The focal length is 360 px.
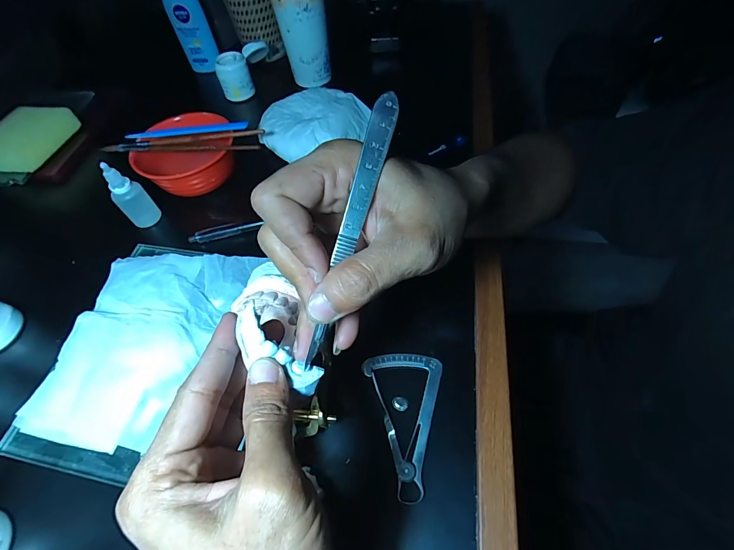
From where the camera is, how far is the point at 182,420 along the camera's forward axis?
0.158 meters

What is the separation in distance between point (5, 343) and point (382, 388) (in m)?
0.346

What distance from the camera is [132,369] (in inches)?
11.08

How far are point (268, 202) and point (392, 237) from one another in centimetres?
5.8

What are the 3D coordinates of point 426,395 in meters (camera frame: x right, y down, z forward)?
(0.045, 0.092, 0.277)

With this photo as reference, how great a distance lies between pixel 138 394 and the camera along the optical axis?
0.273 m

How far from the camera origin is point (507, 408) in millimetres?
265

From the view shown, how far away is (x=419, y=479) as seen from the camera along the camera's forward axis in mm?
244

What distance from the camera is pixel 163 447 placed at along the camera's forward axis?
0.152 meters

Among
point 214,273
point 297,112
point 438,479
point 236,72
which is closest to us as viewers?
point 438,479

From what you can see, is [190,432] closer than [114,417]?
Yes

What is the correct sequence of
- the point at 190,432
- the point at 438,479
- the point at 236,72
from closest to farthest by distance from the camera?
the point at 190,432 < the point at 438,479 < the point at 236,72

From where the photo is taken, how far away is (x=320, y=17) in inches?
18.19

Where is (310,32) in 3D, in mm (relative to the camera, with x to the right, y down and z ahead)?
(-74, -317, 472)

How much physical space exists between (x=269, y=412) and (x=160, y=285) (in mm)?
227

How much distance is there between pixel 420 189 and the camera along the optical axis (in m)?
0.182

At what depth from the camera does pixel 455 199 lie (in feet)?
0.630

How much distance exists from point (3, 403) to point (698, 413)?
593 millimetres

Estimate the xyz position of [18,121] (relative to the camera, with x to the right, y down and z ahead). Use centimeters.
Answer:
(-44.6, -19.6, 46.4)

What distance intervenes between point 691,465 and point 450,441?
7.04 inches

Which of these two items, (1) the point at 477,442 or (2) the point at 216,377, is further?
(1) the point at 477,442

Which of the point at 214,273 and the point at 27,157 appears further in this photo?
the point at 27,157

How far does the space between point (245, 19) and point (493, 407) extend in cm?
60.9
